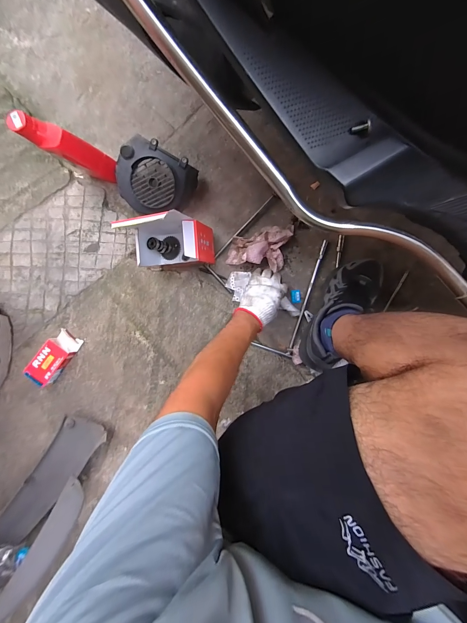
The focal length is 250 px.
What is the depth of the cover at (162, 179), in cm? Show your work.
Edges: (115, 173), (198, 173)
True span ≈ 21.2 cm
Span in the image = 198 - 115 = 83 px
Distance = focal length · true span / span in the image = 250 · 21.2 / 83 = 63.9 cm
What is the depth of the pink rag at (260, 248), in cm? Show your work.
Edges: (225, 261), (284, 261)
True span ≈ 14.8 cm
Span in the image = 284 - 225 = 59 px
Distance = focal length · true span / span in the image = 250 · 14.8 / 59 = 62.7 cm
